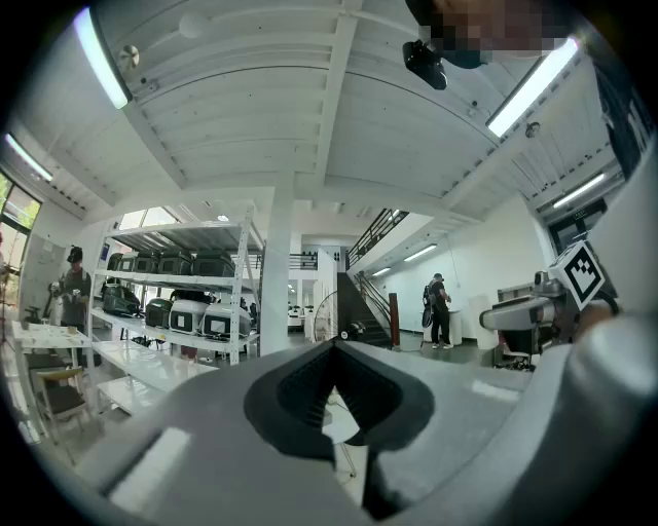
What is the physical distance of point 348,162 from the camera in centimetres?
157.8

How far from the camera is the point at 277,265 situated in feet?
4.520

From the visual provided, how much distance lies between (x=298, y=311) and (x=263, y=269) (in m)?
4.367

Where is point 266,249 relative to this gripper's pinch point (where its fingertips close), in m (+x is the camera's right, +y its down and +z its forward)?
(-0.606, -0.201, 1.287)

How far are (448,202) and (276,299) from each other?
2649 millimetres

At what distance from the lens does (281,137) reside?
123.7 centimetres

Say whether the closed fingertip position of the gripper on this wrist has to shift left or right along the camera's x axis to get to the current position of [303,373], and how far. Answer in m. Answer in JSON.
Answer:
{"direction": "left", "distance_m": 0.021}

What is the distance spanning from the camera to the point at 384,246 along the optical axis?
3.761 metres

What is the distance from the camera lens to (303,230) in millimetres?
6304

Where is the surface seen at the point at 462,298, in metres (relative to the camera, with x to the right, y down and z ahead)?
(2.806, 0.720, 2.683)

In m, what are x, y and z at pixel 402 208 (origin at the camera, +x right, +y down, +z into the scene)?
(1.016, -0.801, 1.998)

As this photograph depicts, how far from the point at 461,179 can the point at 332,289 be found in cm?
299.3

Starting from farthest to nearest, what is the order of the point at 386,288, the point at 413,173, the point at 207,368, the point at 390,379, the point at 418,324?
1. the point at 386,288
2. the point at 418,324
3. the point at 413,173
4. the point at 207,368
5. the point at 390,379

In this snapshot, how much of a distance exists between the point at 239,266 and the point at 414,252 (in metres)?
4.070

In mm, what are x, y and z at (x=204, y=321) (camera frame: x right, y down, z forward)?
(-894, 400, 886)

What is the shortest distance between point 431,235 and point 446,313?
5.854 ft

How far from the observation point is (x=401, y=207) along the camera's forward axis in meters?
1.985

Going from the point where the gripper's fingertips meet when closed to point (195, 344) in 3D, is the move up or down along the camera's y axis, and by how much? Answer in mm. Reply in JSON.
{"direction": "down", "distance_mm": 444}

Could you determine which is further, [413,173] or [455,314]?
[455,314]

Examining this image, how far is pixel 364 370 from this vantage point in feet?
0.221

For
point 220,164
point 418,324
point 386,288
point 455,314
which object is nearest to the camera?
point 220,164

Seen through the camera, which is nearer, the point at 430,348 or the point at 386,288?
the point at 430,348

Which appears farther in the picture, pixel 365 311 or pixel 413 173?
pixel 365 311

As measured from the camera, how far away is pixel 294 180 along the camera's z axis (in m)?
1.675

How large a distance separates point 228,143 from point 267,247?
3.952 ft

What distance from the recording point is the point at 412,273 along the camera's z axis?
419.5cm

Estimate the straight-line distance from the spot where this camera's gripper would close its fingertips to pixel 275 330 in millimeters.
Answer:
1326
